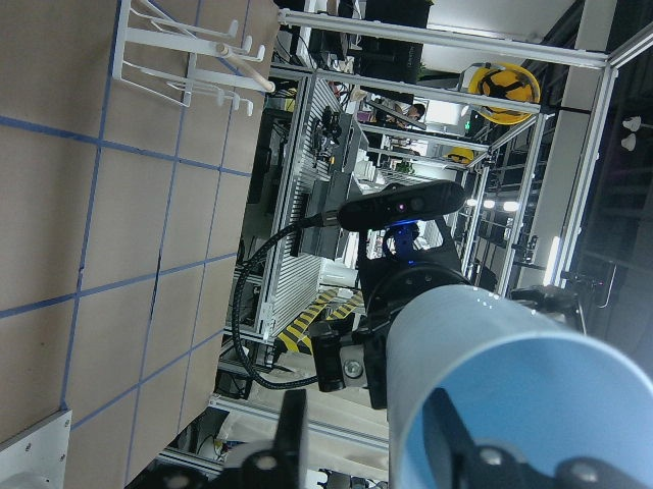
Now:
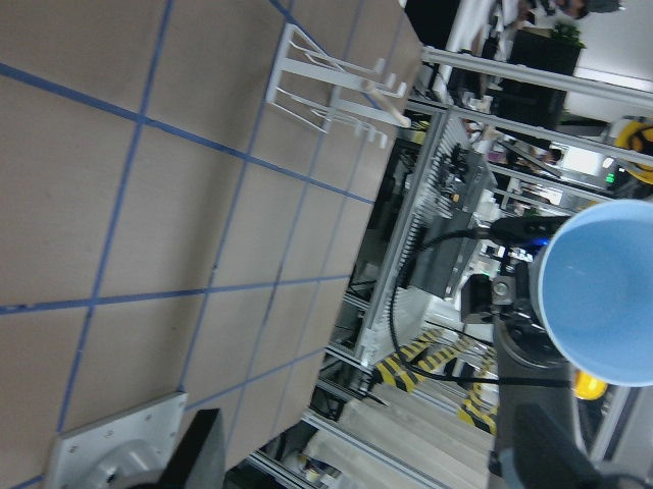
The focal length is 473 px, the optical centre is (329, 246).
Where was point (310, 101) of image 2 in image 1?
[164, 72]
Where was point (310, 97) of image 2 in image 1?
[163, 68]
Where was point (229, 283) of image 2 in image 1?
[102, 283]
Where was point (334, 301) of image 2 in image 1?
[224, 281]
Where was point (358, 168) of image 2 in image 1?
[229, 141]
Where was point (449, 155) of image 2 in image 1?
[320, 119]
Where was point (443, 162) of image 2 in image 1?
[316, 127]
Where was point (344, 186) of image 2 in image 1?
[216, 162]
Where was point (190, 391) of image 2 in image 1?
[75, 407]
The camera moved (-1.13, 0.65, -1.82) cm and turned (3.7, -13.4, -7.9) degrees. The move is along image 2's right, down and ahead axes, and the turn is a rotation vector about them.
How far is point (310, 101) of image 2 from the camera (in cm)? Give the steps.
In image 1: (164, 72)
Lens distortion: small
With the camera's turn undone = (164, 72) rotated by (-3.7, 13.4, 7.9) degrees = (304, 101)
Disparity in x = 304 - 310 = -6 px, too small to triangulate
Estimated depth: about 90.8 cm
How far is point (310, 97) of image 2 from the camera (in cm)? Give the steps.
In image 1: (163, 68)
Lens distortion: small
With the camera's turn undone = (163, 68) rotated by (-3.7, 13.4, 7.9) degrees = (304, 97)
Disparity in x = 304 - 310 = -6 px, too small to triangulate
Estimated depth: about 90.6 cm
